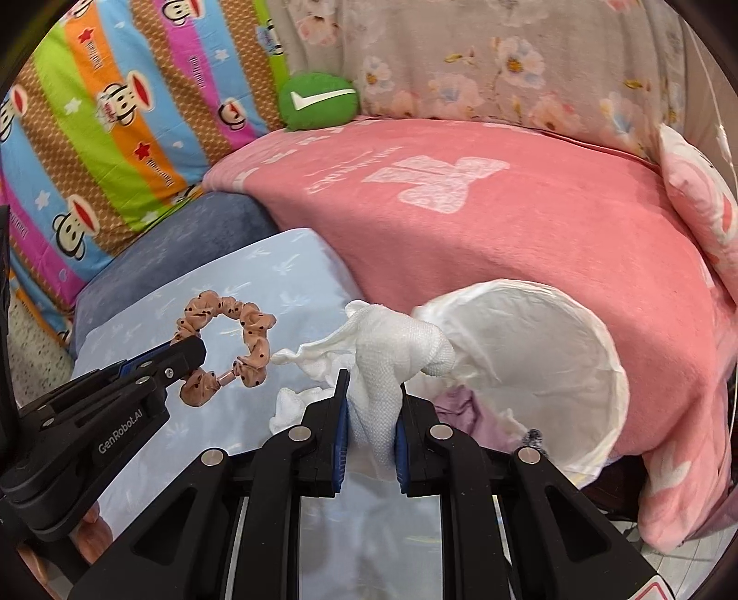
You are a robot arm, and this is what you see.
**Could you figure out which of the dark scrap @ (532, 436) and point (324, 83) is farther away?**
point (324, 83)

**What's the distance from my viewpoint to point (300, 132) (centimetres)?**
100.8

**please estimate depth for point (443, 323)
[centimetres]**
30.9

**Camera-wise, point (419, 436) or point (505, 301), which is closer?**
point (419, 436)

